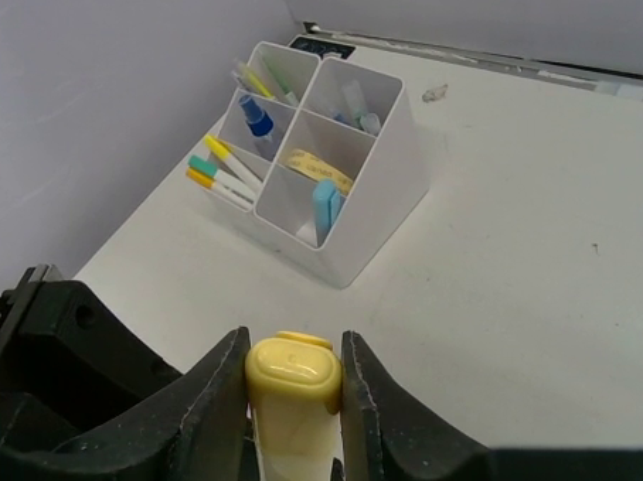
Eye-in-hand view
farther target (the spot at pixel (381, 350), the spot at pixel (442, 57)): The spot at pixel (442, 57).
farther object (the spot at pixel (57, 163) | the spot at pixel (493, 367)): The spot at pixel (57, 163).
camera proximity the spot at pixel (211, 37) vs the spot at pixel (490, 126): The spot at pixel (490, 126).
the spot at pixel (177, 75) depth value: 76.0 cm.
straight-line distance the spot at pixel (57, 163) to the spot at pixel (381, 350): 46.6 cm.
